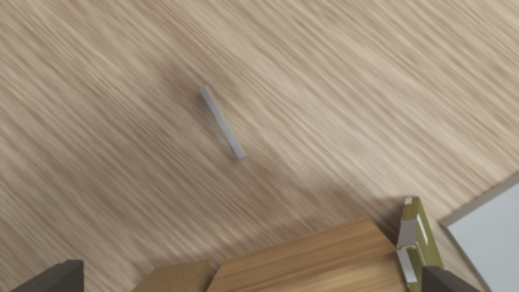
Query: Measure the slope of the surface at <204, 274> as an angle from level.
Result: 90 deg
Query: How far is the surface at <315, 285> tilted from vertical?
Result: 90 deg
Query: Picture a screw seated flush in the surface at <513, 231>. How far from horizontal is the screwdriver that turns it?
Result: 90 deg
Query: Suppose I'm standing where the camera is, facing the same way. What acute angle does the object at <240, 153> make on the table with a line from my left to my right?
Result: 61 deg
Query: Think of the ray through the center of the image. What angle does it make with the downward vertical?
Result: 6 deg
